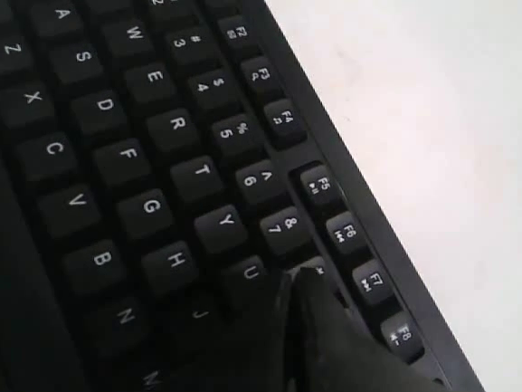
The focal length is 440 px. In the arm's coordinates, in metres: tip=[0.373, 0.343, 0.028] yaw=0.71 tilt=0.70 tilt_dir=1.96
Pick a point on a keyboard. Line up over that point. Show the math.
Keyboard: at (175, 167)
Going straight down, the gripper lands at: (271, 325)
Error right in the image ≈ -0.033 m
Error up in the image ≈ 0.049 m
Image right, in the arm's axes = (cos(yaw), sin(yaw)) = (cos(0.71), sin(0.71)) = (0.758, 0.652)
Image up, in the arm's axes = (-sin(yaw), cos(yaw)) = (-0.652, 0.758)
Move = error right × image right + error up × image up = -0.033 × (0.758, 0.652) + 0.049 × (-0.652, 0.758) = (-0.057, 0.016) m
New position = tip + move = (0.373, 0.343) + (-0.057, 0.016) = (0.316, 0.359) m
Length of the move = √((-0.057)² + 0.016²) = 0.059 m
Lined up before moving (within 0.02 m)? 0.059 ≥ 0.02, so no
